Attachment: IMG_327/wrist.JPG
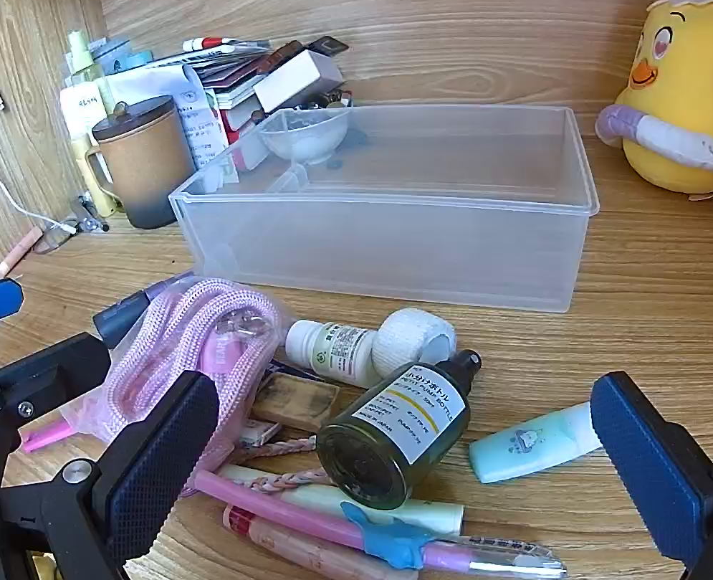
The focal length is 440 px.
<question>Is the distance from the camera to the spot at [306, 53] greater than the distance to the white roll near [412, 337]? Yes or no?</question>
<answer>yes</answer>
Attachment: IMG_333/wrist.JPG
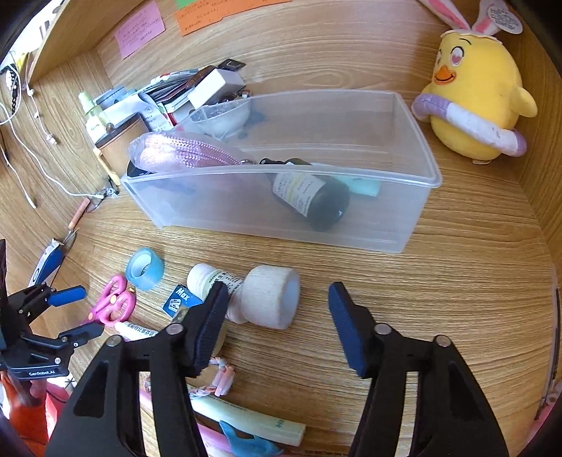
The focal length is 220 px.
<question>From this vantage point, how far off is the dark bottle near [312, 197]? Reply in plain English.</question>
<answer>Estimated at 126 mm.</answer>
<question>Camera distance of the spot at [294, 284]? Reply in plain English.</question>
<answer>125 mm, roughly.</answer>
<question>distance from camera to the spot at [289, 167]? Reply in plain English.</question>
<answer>It's roughly 114 mm from the lens.</answer>
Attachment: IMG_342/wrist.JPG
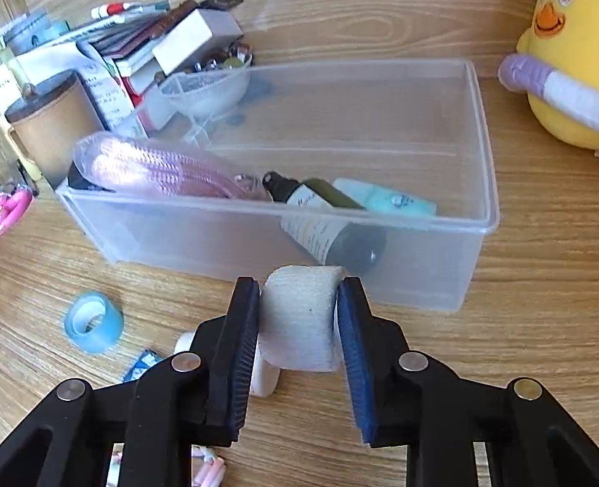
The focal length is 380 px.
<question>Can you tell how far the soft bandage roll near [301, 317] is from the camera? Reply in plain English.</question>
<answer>113 mm from the camera.</answer>
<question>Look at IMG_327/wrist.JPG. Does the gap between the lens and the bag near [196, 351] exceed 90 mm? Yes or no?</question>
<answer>yes</answer>
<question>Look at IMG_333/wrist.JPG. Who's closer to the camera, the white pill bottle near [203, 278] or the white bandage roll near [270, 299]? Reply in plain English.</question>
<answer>The white bandage roll sits closer.</answer>
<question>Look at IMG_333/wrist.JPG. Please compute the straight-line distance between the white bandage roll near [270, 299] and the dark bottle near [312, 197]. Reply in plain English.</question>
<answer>About 63 mm, straight-line.</answer>
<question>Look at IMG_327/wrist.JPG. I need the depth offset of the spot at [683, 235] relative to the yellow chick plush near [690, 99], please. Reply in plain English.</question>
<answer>Roughly 36 mm farther from the camera.</answer>
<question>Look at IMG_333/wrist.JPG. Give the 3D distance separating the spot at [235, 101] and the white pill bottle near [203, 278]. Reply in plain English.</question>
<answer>That's roughly 219 mm.</answer>
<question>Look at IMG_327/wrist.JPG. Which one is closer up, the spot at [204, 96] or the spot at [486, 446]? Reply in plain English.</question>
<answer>the spot at [486, 446]</answer>
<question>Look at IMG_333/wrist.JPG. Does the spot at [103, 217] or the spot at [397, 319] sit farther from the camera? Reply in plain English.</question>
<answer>The spot at [103, 217] is further.</answer>
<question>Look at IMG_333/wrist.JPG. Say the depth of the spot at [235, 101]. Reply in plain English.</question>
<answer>Depth: 235 mm.</answer>
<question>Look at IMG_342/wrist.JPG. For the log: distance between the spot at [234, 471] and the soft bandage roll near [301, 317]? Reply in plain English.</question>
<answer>approx 107 mm</answer>
